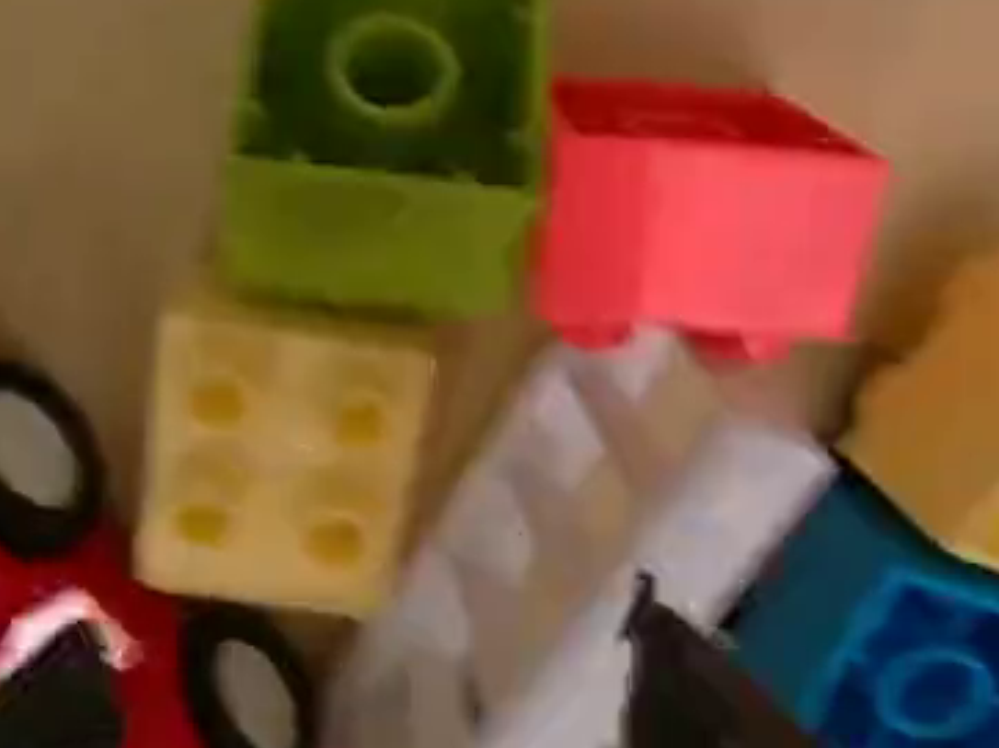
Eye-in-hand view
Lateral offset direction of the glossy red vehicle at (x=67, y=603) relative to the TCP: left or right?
Left.
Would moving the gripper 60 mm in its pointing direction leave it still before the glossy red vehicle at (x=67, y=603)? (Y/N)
N.
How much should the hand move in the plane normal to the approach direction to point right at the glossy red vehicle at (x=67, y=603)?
4 cm left / 2 cm down.
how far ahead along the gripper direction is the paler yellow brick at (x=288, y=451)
Around 4 cm.
